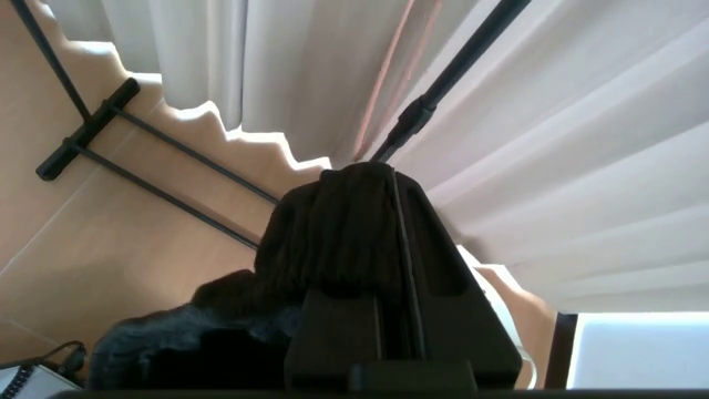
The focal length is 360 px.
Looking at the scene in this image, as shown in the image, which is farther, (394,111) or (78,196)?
(78,196)

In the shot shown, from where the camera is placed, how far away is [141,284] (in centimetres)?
103.0

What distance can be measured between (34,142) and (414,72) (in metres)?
1.118

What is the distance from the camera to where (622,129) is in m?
0.633

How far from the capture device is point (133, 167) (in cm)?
112.3

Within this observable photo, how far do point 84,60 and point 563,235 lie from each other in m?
1.569

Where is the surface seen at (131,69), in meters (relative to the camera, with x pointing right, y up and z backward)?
(-0.731, 0.429, -1.195)

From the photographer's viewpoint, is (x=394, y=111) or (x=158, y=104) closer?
(x=394, y=111)

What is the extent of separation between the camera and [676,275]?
914 millimetres

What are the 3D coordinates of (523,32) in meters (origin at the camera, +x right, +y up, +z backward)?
(0.287, 0.276, -0.597)

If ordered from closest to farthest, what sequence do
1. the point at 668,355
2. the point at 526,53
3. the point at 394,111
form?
the point at 526,53, the point at 394,111, the point at 668,355

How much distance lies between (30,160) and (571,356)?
1858mm

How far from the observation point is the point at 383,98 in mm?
841

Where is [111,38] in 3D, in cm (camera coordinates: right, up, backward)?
(-77.3, 51.6, -115.8)

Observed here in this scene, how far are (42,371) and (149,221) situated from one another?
46.4 cm

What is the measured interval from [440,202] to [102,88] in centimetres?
115.4

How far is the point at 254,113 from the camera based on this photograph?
1114mm

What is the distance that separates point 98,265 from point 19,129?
18.74 inches

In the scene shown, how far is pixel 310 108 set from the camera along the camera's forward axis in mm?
1002

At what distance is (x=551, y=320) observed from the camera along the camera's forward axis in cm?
139.1

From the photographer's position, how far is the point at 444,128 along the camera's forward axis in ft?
2.948

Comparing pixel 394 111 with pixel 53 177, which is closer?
pixel 394 111

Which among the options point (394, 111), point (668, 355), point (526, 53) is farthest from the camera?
point (668, 355)
